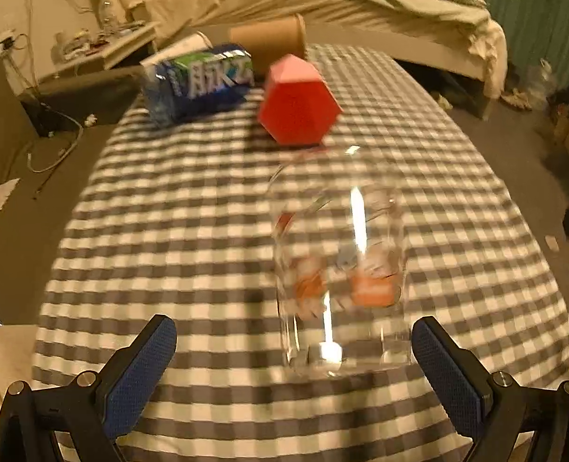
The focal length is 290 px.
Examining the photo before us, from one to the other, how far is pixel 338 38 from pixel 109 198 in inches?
51.86

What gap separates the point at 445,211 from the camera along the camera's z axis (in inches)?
7.80

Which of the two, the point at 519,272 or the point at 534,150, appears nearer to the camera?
the point at 519,272

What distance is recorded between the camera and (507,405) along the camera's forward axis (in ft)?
0.162

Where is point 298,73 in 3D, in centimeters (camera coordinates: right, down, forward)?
(1.1, -12.8, 21.0)

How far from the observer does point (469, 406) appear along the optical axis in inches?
2.32

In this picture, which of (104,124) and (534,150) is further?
(534,150)

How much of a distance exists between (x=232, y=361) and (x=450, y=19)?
152.1 cm

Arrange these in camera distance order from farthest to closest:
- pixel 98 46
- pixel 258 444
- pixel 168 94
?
pixel 98 46, pixel 168 94, pixel 258 444

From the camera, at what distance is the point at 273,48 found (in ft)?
0.916

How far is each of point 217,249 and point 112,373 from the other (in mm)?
115

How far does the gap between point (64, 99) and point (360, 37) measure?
4.041 feet

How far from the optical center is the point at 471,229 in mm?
187

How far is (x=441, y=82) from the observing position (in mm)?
1439

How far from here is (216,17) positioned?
1.064 m

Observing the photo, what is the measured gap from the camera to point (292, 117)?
220 mm

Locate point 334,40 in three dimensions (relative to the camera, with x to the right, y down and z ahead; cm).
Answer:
(22.6, -89.2, 112.1)

